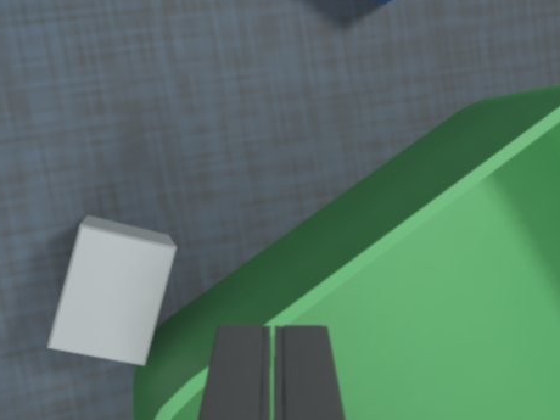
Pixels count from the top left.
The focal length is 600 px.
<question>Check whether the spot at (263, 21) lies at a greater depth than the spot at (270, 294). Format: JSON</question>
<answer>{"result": true}</answer>
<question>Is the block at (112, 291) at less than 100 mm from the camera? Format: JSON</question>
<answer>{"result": false}</answer>
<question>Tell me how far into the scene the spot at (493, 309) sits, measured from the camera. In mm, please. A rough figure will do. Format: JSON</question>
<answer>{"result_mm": 243}</answer>
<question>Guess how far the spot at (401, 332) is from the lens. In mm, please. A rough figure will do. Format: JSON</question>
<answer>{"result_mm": 233}</answer>
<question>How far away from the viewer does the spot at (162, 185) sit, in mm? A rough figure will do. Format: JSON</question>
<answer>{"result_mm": 210}</answer>
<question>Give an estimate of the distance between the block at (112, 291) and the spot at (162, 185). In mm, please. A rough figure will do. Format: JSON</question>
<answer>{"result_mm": 49}</answer>
